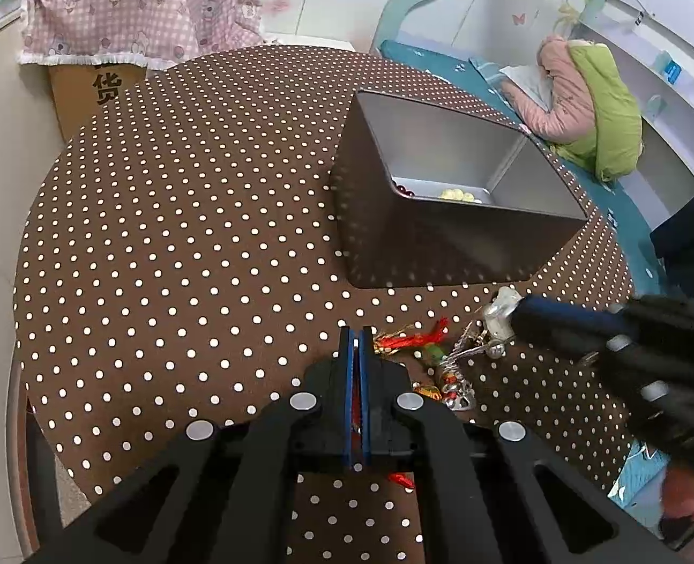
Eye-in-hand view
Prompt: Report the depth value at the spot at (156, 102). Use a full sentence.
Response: From the viewpoint of this photo, the spot at (156, 102) is 22.4 cm away.

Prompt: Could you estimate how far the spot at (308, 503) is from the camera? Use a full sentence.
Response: Seen from the camera, the spot at (308, 503) lies at a depth of 11.3 cm.

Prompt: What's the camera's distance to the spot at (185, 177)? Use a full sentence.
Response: The range from the camera to the spot at (185, 177) is 18.7 cm.

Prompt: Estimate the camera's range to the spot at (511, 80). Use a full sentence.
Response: The estimated depth of the spot at (511, 80) from the camera is 115.1 cm.

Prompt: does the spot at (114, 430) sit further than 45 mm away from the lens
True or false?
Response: true

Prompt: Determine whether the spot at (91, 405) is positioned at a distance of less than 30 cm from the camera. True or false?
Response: true

